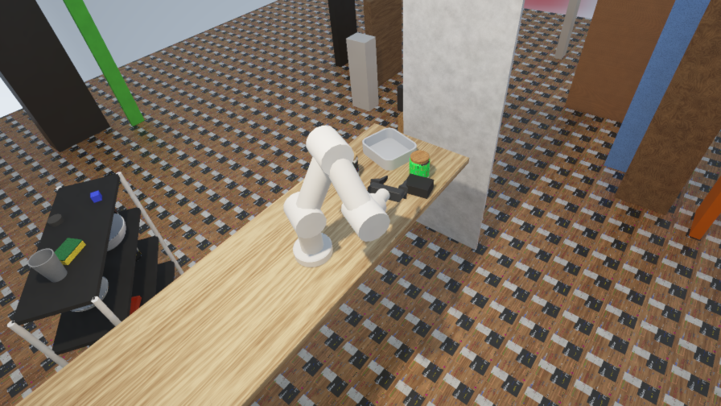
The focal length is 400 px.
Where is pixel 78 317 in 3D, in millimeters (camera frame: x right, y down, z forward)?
(-976, 397, 1394)

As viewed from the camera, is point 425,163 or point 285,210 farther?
point 425,163

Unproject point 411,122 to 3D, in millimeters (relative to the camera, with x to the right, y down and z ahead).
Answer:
(276, -432, 2174)

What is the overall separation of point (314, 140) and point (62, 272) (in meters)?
0.909

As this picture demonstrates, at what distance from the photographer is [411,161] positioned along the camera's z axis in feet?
5.185

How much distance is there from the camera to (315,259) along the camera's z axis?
1336 mm

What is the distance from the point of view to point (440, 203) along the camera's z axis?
2408 mm

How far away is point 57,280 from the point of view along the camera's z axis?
4.160ft

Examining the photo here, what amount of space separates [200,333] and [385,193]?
2.295ft

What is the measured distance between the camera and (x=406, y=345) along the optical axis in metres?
2.047

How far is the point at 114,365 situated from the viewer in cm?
115.8

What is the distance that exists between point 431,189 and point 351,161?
1.716ft

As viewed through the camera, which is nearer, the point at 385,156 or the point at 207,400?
the point at 207,400

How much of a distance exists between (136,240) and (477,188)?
1640mm

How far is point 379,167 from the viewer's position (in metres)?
1.714

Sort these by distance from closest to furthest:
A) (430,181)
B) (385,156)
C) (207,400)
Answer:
(207,400)
(430,181)
(385,156)

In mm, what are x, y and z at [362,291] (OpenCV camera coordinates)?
(12, 504, 2303)

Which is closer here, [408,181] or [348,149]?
[348,149]

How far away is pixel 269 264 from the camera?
138.1 cm

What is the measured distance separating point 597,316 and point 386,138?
4.701 ft

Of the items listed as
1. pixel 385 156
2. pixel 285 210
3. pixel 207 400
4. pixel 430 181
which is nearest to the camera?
pixel 207 400

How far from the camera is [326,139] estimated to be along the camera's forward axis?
3.679 ft

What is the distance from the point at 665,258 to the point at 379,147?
5.999 ft
